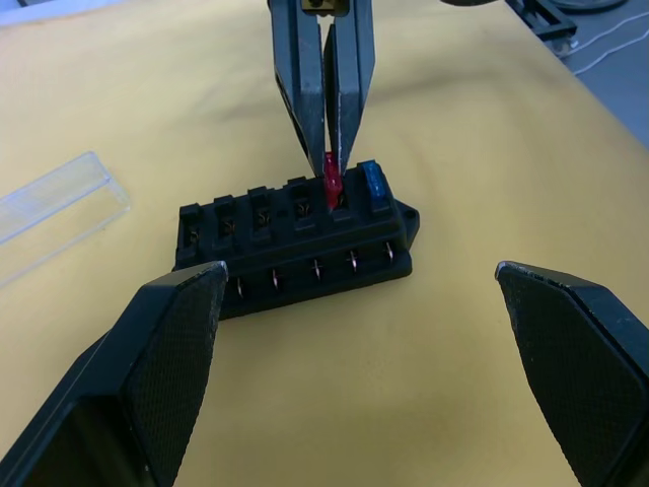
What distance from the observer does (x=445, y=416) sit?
0.127 m

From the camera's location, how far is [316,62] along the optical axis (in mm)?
135

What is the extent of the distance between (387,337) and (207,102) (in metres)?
0.205

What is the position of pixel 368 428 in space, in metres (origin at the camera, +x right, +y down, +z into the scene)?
(0.014, 0.061, 0.129)

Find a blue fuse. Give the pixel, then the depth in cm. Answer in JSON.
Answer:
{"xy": [376, 181], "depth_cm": 14.9}

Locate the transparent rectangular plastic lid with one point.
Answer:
[57, 198]

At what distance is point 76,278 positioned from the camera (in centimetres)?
19.3

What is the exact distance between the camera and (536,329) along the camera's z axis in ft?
0.280

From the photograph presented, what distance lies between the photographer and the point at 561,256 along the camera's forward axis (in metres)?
0.155

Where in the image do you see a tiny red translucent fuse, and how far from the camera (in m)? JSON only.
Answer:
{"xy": [333, 191], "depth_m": 0.151}

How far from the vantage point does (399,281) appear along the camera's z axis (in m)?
0.162

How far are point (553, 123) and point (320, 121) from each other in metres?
0.137

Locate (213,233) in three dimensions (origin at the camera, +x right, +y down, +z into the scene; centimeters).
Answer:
(-4.4, -0.3, 15.7)

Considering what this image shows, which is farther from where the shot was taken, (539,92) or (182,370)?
(539,92)

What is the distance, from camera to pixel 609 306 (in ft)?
0.228

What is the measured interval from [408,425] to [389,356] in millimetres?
24

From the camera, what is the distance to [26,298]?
191 mm

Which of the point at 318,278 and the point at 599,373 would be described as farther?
the point at 318,278

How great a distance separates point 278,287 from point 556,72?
20.9 centimetres

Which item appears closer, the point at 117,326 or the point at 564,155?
the point at 117,326
